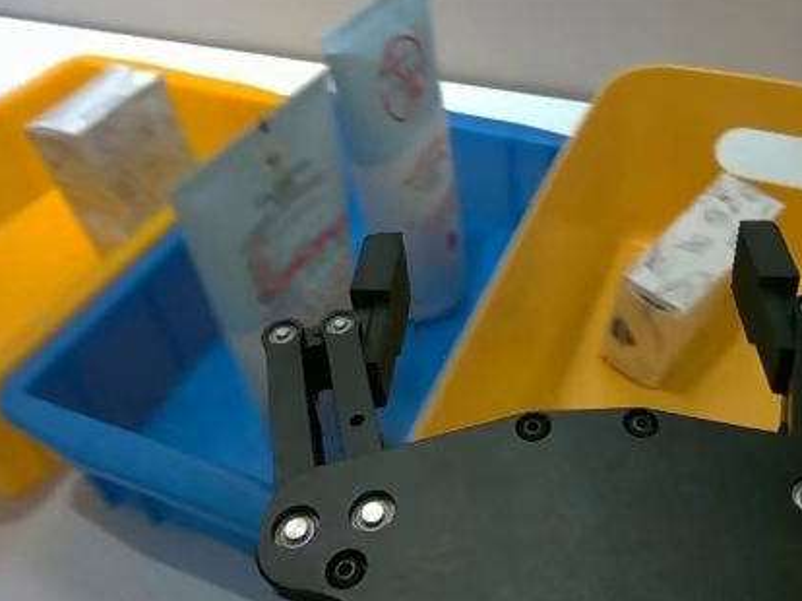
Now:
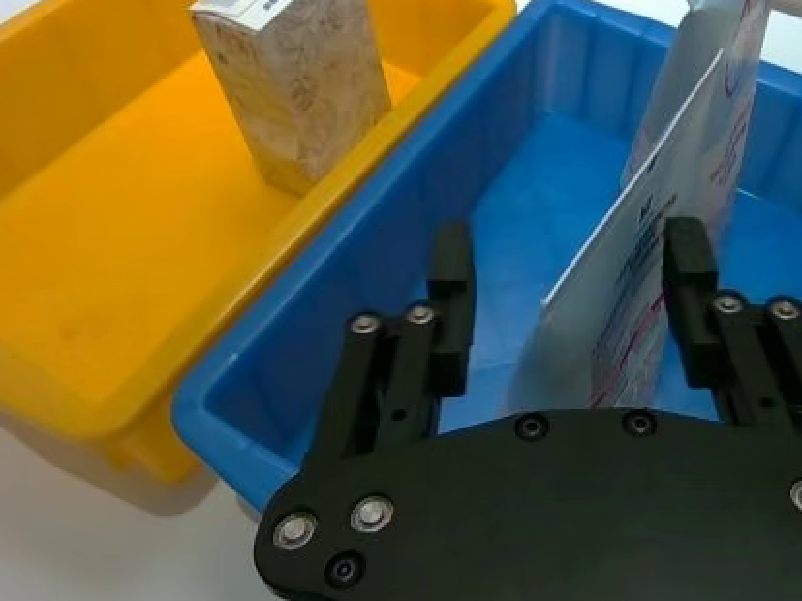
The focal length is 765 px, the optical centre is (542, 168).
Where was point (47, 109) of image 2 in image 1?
out of view
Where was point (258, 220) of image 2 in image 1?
hidden
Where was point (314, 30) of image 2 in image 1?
[130, 136]
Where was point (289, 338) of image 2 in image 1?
[104, 350]
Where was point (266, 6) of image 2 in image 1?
[85, 119]
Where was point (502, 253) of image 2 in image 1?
hidden
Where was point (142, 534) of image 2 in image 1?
out of view
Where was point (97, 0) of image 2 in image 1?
out of view
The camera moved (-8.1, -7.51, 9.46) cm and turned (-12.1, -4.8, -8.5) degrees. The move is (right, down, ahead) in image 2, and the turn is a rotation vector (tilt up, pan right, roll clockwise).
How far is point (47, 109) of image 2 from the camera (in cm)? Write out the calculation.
Match in image 1: out of view, so can't triangulate
Estimated depth ≈ 34.8 cm
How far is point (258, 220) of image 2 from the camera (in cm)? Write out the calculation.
Match in image 1: hidden, so can't triangulate
Estimated depth ≈ 34.8 cm
